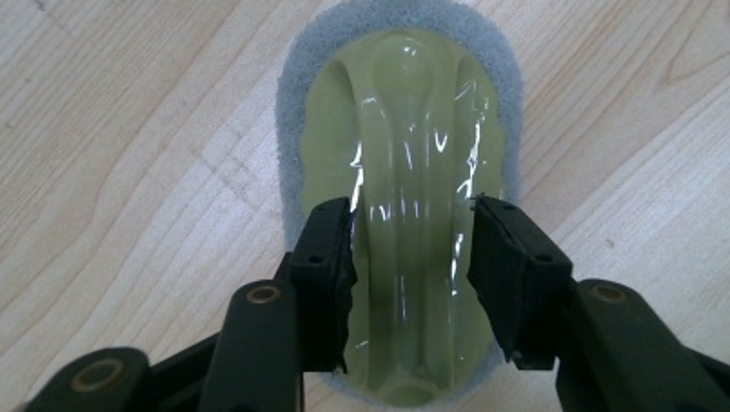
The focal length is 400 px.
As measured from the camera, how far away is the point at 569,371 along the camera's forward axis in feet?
0.23

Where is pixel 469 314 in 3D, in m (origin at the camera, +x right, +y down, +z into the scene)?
(0.028, 0.030, 0.107)

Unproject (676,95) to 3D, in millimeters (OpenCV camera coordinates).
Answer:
(112, -40, 138)

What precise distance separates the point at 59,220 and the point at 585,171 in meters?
0.20

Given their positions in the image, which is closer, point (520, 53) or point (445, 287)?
point (445, 287)

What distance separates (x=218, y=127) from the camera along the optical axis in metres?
0.15

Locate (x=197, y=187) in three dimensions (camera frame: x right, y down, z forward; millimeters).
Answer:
(-64, -7, 151)

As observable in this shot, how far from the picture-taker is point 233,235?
15.4 cm

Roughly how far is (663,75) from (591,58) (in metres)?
0.03

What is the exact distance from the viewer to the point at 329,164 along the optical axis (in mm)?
107

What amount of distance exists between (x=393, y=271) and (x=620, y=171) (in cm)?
10.3

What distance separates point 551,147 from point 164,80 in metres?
0.14

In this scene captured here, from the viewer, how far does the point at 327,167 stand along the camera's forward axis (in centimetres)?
10.7

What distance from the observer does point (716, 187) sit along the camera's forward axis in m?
0.14

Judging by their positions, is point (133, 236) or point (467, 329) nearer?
point (467, 329)

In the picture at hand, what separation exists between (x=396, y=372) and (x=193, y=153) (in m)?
0.11

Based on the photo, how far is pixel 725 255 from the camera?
14.5 cm

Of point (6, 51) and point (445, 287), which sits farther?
point (6, 51)

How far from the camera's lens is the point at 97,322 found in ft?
0.53

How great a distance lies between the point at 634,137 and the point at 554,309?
0.10 m

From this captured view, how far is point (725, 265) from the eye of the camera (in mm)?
145

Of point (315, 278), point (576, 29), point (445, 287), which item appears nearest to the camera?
point (315, 278)

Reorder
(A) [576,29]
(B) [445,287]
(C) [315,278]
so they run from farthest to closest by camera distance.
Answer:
(A) [576,29]
(B) [445,287]
(C) [315,278]
